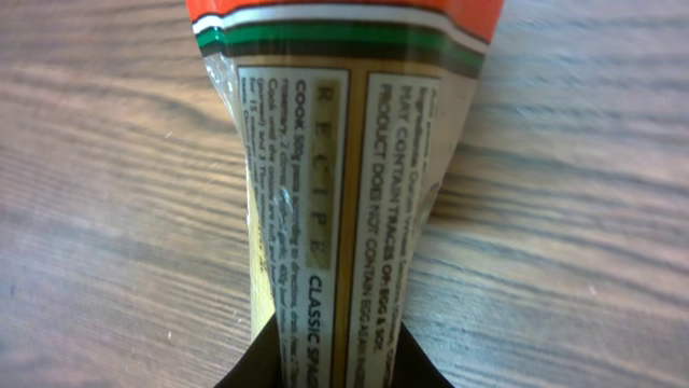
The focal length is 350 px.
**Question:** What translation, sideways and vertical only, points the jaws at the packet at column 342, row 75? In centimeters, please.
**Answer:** Right 0.1 centimeters, then up 6.5 centimeters

